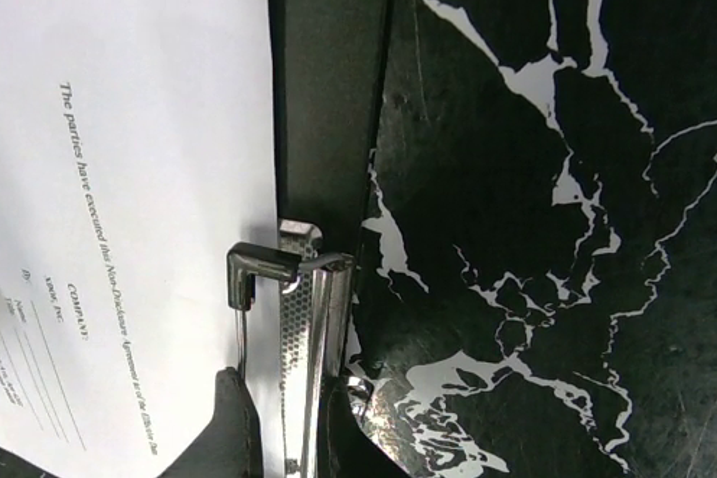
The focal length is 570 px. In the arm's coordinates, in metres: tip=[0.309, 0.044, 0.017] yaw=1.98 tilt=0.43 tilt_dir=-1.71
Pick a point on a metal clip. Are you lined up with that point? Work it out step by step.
Metal clip: pixel (296, 312)
Going straight down, the gripper lands at: (299, 381)
Error right in the image ≈ -0.001 m
Error up in the image ≈ 0.023 m
Image right, in the arm's axes = (cos(yaw), sin(yaw)) = (cos(1.98), sin(1.98)) = (-0.398, 0.917)
Image up, in the arm's axes = (-sin(yaw), cos(yaw)) = (-0.917, -0.398)
Move = error right × image right + error up × image up = -0.001 × (-0.398, 0.917) + 0.023 × (-0.917, -0.398) = (-0.021, -0.010) m
Target = tip + move = (0.309, 0.044) + (-0.021, -0.010) = (0.288, 0.034) m
Distance to move = √((-0.021)² + (-0.010)²) = 0.023 m
Lined up (within 0.02 m)? 0.023 ≥ 0.02, so no
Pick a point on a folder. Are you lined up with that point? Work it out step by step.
Folder: pixel (325, 94)
Going straight down, the gripper lands at: (299, 381)
Error right in the image ≈ 0.005 m
Error up in the image ≈ 0.074 m
Image right, in the arm's axes = (cos(yaw), sin(yaw)) = (cos(1.98), sin(1.98)) = (-0.398, 0.917)
Image up, in the arm's axes = (-sin(yaw), cos(yaw)) = (-0.917, -0.398)
Move = error right × image right + error up × image up = 0.005 × (-0.398, 0.917) + 0.074 × (-0.917, -0.398) = (-0.070, -0.025) m
Target = tip + move = (0.309, 0.044) + (-0.070, -0.025) = (0.239, 0.019) m
Distance to move = √((-0.070)² + (-0.025)²) = 0.074 m
Lined up (within 0.02 m)? 0.074 ≥ 0.02, so no
